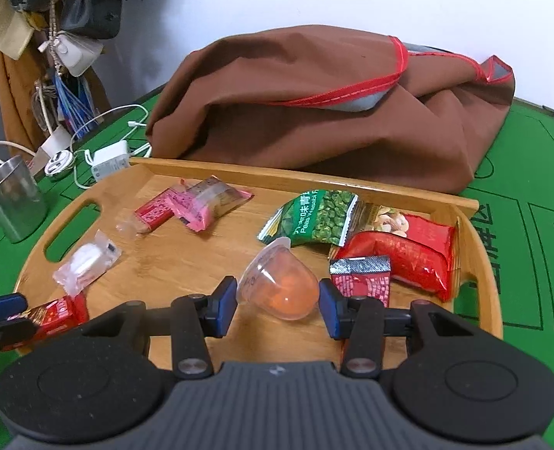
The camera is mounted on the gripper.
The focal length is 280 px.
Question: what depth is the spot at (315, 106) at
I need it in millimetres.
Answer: 222 mm, roughly.

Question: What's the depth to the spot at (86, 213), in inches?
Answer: Approximately 11.9 in.

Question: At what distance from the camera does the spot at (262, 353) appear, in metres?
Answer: Close to 0.160 m.

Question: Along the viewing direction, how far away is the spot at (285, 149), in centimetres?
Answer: Somewhere near 25.9 cm.

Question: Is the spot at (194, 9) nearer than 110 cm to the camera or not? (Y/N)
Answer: Y

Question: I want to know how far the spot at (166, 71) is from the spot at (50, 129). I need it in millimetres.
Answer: approx 426 mm

